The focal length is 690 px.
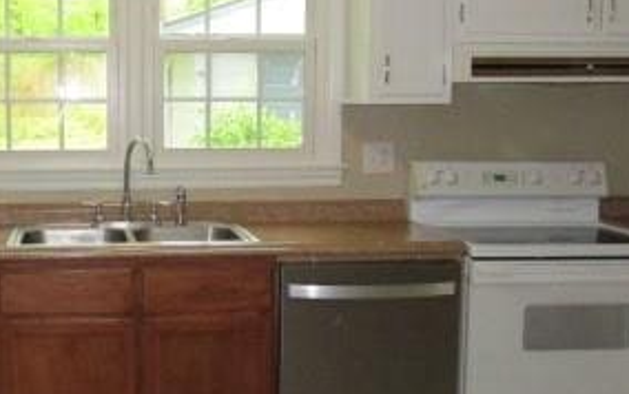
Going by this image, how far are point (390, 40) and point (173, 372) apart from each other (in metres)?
1.48

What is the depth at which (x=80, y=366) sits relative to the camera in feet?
7.71

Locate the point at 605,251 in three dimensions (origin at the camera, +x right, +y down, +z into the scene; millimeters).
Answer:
(980, 171, 2744)

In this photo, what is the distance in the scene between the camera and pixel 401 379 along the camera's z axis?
2.61 m

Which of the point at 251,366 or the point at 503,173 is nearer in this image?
the point at 251,366

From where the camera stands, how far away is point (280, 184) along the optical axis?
3.03 meters

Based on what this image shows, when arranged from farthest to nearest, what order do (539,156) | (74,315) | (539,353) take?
(539,156) → (539,353) → (74,315)

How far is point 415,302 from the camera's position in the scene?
8.46ft

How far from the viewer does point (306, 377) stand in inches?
98.9

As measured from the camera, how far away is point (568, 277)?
2.72 m

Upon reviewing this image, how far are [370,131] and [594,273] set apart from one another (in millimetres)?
966

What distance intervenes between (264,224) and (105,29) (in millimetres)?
1053

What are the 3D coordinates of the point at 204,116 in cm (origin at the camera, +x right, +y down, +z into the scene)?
(-47, -35, 293)

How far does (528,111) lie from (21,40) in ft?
7.26

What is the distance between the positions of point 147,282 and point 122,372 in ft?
1.08

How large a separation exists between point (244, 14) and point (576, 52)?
4.26 feet

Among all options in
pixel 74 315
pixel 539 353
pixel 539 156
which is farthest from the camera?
pixel 539 156

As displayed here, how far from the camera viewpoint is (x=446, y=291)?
8.56ft

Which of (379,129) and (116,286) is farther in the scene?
(379,129)

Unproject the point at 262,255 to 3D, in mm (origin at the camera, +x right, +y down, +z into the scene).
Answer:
(-191, 199, 2444)

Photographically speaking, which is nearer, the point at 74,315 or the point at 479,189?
the point at 74,315

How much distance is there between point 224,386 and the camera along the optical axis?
8.16 feet

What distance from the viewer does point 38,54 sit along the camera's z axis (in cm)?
268
